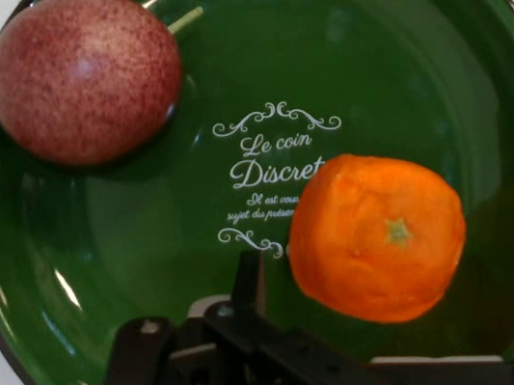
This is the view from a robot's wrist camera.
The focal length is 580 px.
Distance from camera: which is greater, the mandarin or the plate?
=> plate
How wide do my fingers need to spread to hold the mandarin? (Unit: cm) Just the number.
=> 6.3
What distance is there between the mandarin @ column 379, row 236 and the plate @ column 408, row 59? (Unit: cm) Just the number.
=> 9.1
